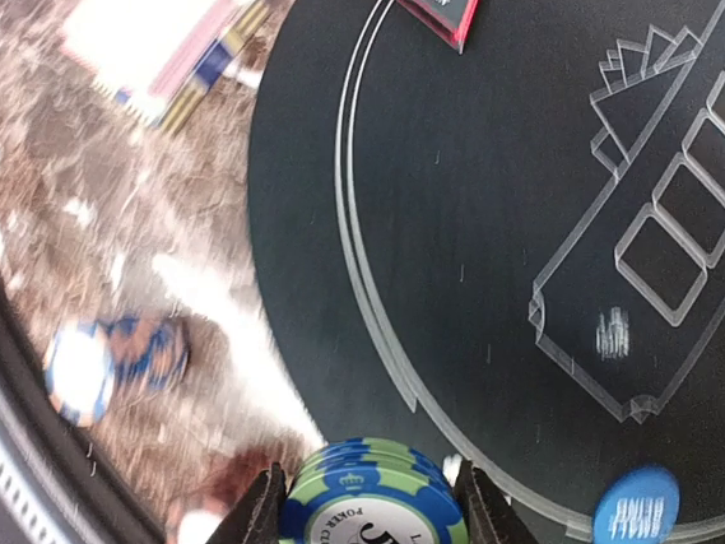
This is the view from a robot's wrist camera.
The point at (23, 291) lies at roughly 22.1 cm from the camera.
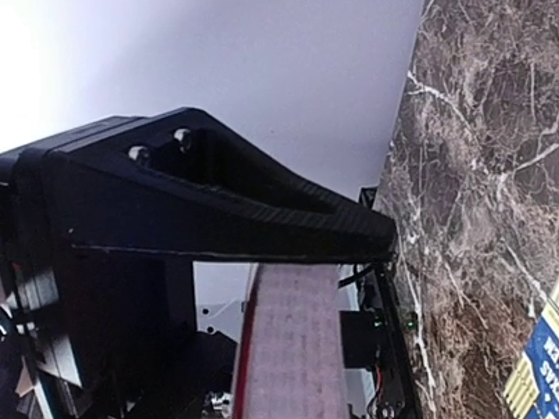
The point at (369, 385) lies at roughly 50.9 cm from the camera.
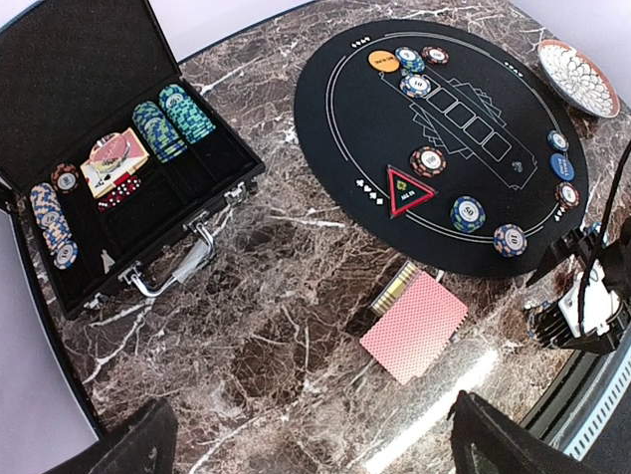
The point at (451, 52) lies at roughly 50.6 cm from the camera.
